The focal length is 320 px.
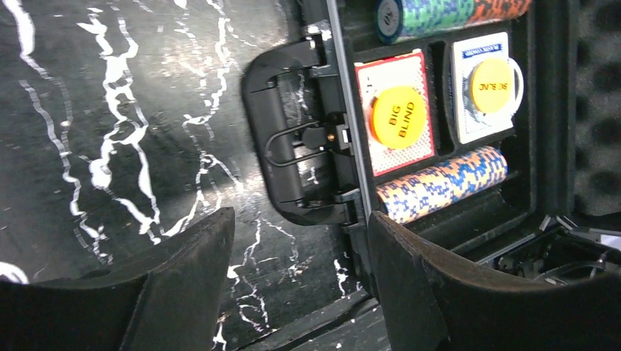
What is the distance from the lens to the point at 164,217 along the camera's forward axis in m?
0.239

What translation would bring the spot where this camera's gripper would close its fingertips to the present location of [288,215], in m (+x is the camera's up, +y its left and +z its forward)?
(-0.012, 0.011, 0.109)

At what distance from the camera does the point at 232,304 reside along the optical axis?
0.274 metres

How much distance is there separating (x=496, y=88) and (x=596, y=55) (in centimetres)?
8.6

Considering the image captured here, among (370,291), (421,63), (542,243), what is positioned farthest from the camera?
(542,243)

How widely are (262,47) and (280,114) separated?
0.179ft

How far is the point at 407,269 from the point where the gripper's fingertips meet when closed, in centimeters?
6.6

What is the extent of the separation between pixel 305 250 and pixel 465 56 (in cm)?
22.4

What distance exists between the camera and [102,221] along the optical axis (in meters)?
0.224

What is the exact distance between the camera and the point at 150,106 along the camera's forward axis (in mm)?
221

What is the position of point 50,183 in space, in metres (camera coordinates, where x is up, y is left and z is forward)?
(-0.003, 0.169, 0.208)

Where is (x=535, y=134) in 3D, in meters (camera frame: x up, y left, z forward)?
(0.044, -0.229, 0.310)

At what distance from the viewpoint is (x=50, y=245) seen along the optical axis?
0.706ft

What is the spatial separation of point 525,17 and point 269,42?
0.231 m

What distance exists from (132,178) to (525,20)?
355 millimetres

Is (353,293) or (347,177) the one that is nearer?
(347,177)

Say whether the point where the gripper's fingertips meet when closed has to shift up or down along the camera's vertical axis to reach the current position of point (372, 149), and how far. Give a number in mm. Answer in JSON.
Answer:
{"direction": "up", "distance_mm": 41}

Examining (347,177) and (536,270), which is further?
(536,270)

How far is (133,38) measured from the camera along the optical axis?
0.209m

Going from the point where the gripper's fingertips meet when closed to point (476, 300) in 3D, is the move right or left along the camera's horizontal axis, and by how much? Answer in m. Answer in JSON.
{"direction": "right", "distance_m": 0.033}

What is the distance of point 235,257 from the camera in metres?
0.266

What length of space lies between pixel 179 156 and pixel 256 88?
0.076m

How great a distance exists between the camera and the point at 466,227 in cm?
33.3

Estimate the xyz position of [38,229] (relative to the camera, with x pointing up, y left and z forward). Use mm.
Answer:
(-35, 180, 211)

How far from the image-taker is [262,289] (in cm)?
28.1

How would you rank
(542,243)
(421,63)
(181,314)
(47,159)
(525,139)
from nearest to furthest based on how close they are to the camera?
(181,314), (47,159), (421,63), (525,139), (542,243)

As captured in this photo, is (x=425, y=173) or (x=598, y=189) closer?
(x=425, y=173)
